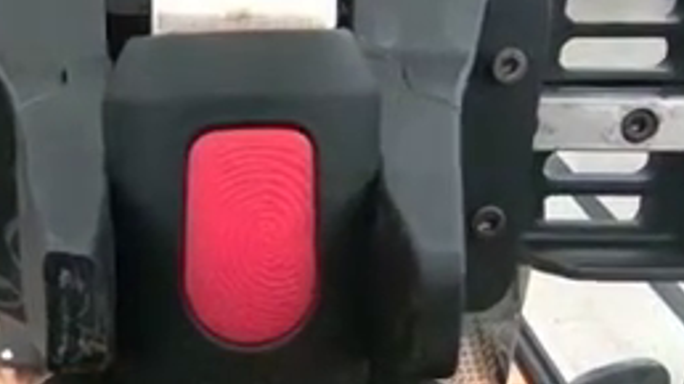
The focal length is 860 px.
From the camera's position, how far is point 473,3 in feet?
0.412

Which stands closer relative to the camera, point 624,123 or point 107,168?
point 107,168

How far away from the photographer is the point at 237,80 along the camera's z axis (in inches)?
2.93

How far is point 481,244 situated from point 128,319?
0.252 feet

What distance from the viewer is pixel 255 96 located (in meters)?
0.075

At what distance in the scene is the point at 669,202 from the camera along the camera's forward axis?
171mm

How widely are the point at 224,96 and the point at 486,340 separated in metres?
0.558

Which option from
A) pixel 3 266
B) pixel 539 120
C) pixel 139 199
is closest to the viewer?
pixel 139 199

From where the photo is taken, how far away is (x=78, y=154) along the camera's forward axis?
8.3cm

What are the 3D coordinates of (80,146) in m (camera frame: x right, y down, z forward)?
(-0.027, -0.005, 0.085)

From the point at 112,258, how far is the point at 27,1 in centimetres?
5.4

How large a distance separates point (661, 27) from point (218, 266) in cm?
11.4

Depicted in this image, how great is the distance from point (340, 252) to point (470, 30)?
0.052 meters

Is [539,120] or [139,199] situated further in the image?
[539,120]

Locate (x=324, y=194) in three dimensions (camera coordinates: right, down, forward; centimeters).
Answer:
(-0.2, 0.0, 7.8)

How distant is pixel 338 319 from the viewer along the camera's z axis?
0.081 m

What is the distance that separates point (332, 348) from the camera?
81 millimetres

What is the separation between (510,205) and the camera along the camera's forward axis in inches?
5.60

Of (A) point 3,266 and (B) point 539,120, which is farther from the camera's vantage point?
(B) point 539,120

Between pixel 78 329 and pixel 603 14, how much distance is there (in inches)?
4.76

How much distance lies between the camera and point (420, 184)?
86 millimetres

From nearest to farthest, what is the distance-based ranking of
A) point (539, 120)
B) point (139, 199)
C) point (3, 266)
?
point (139, 199) → point (3, 266) → point (539, 120)

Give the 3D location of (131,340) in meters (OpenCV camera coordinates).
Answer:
(-0.020, 0.014, 0.078)
